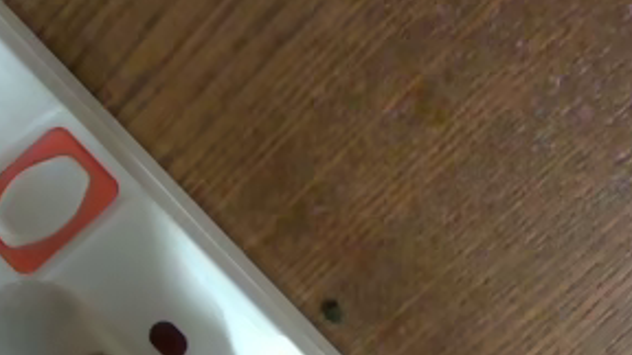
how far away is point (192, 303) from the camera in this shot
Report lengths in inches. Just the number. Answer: 4.7
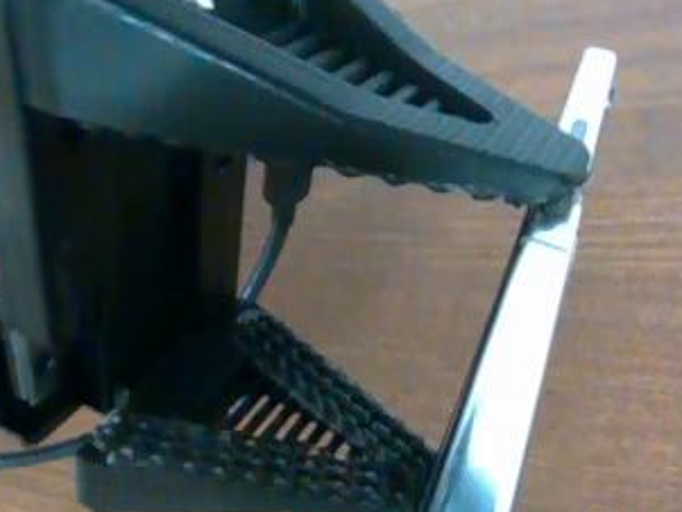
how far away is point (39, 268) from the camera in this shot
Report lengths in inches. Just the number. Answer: 4.8
